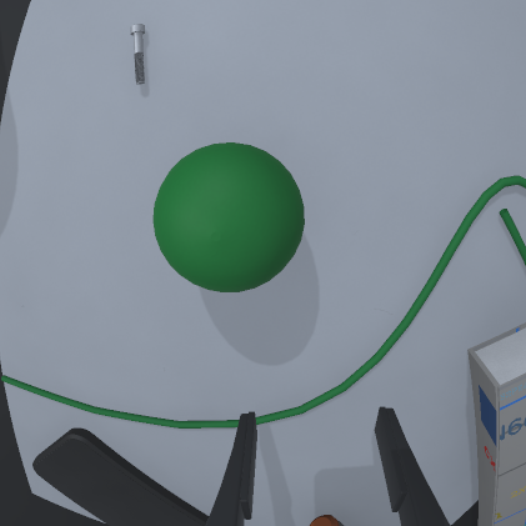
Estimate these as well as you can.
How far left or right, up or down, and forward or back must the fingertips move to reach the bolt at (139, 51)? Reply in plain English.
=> Getting the fingertips onto the bolt at (139, 51) requires moving 58 millimeters left, 126 millimeters up and 22 millimeters forward.
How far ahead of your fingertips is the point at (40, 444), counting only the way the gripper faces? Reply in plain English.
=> Along where the gripper points, the separation between its tips and the point at (40, 444) is 11 millimeters.
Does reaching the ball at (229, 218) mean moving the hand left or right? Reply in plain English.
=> Relative to the end effector, the ball at (229, 218) falls on the left.
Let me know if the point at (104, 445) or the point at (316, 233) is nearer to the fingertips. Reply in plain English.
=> The fingertips lie closer to one of the point at (104, 445) and the point at (316, 233): the point at (316, 233).
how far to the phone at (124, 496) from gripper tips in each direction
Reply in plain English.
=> The displacement from the fingertips to the phone at (124, 496) in the end-effector frame is 99 millimeters left, 76 millimeters down and 1 millimeter forward.
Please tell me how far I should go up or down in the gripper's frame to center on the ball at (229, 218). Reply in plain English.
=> In the gripper's own frame, the ball at (229, 218)'s up/down displacement from the approach line is 81 millimeters up.
